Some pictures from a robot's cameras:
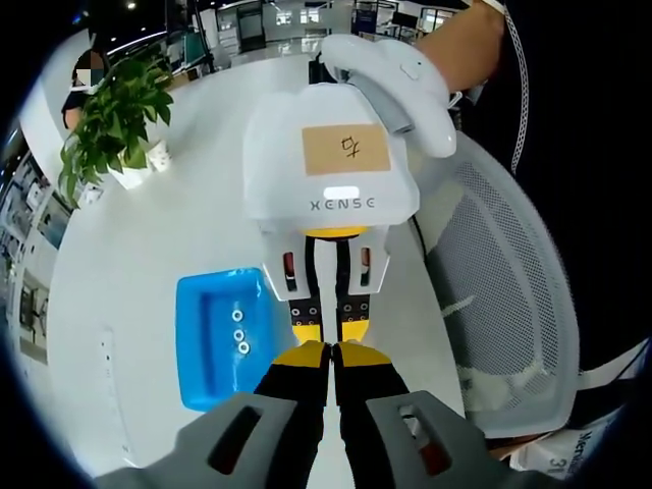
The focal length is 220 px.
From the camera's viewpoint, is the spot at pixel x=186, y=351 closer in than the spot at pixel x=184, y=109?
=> yes
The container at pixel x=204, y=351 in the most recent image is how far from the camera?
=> 0.225m, roughly.
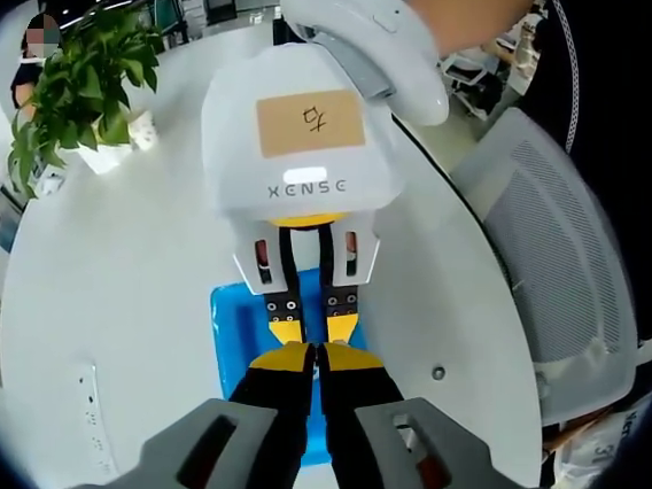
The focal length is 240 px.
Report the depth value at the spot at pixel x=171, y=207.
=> About 0.301m from the camera.
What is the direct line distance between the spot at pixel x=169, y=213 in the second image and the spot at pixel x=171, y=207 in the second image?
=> That's roughly 0.012m.
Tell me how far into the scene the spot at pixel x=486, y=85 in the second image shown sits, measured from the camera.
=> Estimated at 1.436m.
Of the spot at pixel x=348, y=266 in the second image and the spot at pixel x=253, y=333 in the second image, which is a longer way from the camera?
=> The spot at pixel x=253, y=333 in the second image is the farther one.
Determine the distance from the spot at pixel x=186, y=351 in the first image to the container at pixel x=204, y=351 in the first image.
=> Best guess: 0.032m.
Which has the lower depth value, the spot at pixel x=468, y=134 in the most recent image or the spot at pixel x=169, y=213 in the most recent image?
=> The spot at pixel x=169, y=213 in the most recent image is nearer the lens.
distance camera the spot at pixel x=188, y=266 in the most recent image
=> It's roughly 0.260m from the lens.
